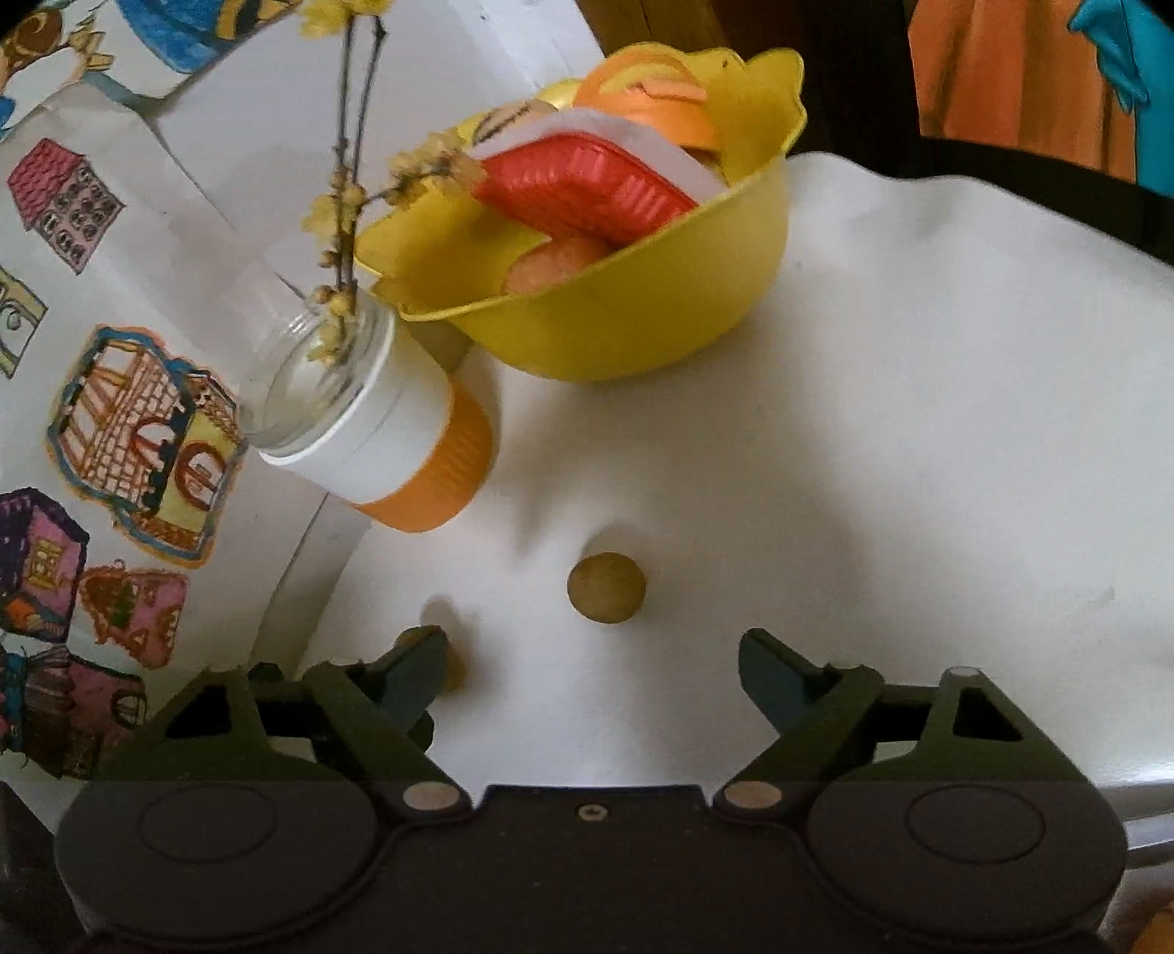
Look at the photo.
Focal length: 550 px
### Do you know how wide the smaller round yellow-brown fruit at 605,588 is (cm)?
2.9 centimeters.

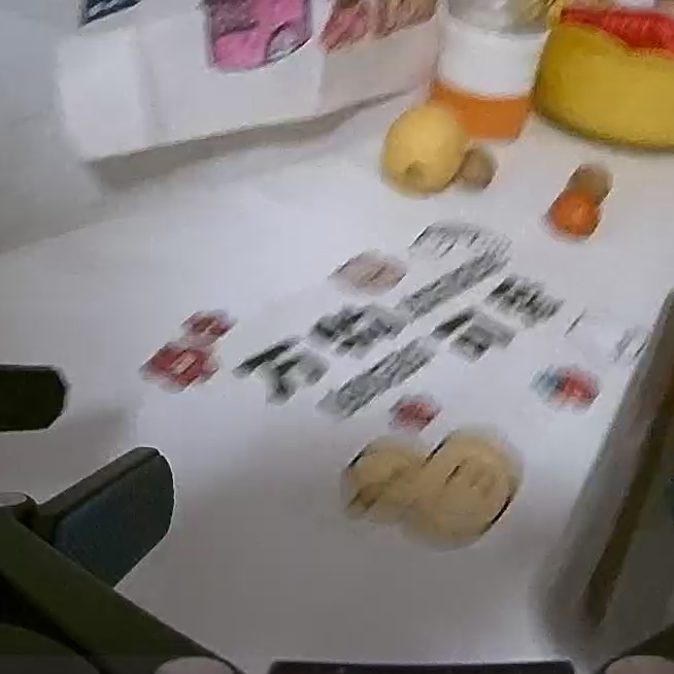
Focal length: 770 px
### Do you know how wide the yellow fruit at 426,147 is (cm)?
5.2 centimeters.

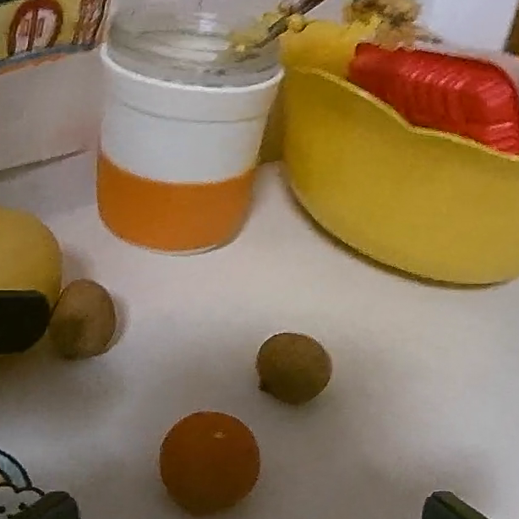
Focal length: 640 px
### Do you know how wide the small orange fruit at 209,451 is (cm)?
3.3 centimeters.

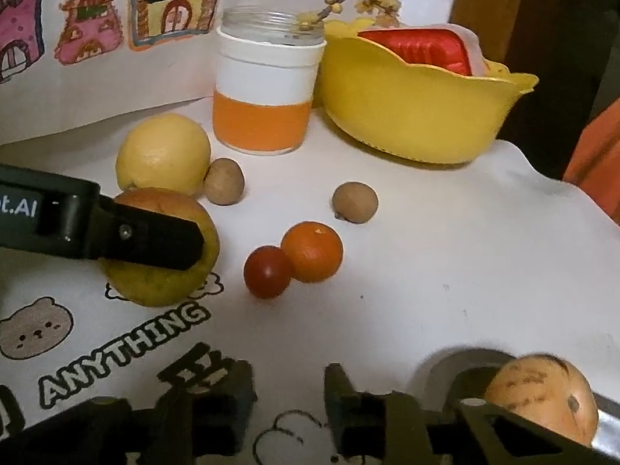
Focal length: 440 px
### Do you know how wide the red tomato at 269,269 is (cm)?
2.5 centimeters.

